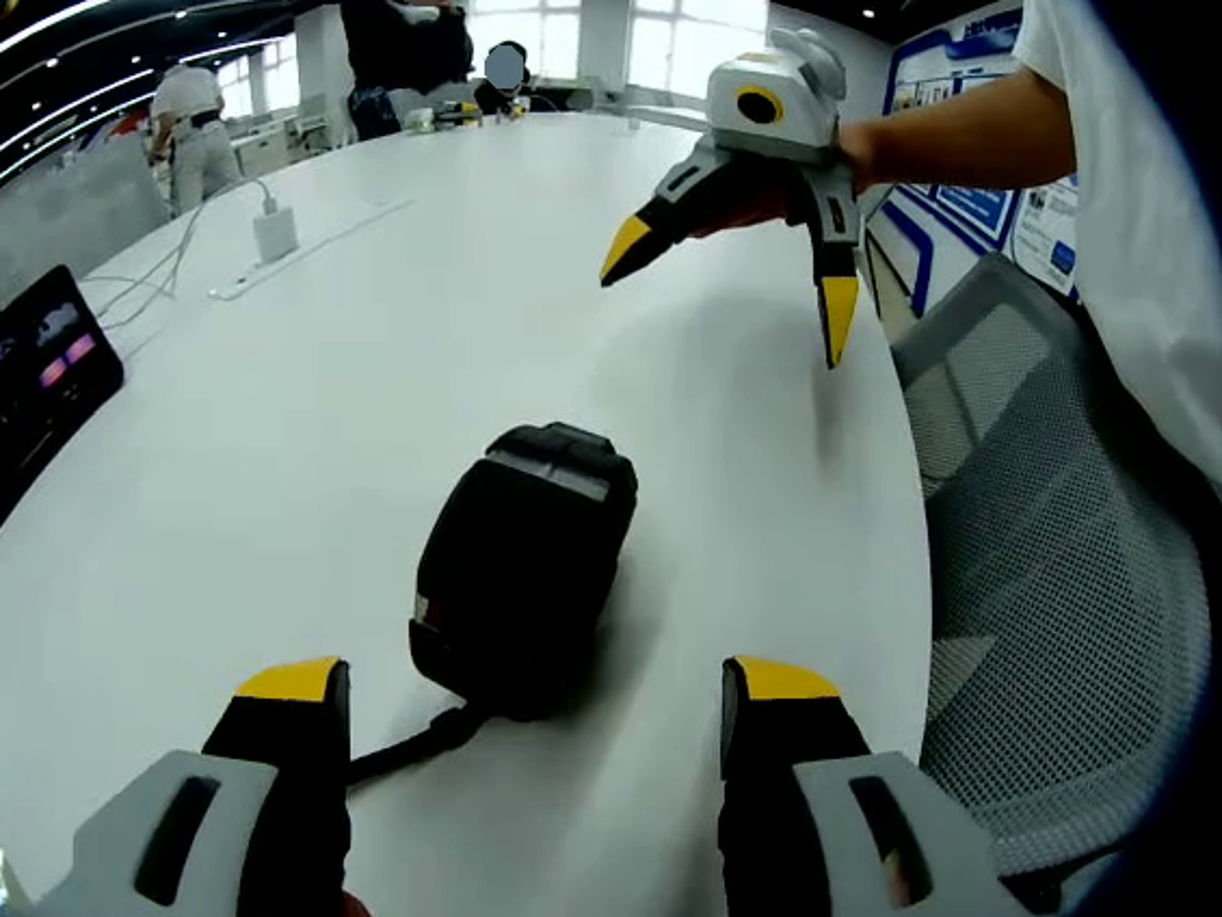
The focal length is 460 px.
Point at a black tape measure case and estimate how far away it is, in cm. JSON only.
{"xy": [517, 565], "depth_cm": 9.9}
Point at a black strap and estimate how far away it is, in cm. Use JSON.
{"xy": [450, 727], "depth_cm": 13.3}
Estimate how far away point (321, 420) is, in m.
0.236
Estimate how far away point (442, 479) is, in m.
0.214
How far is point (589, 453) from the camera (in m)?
0.120
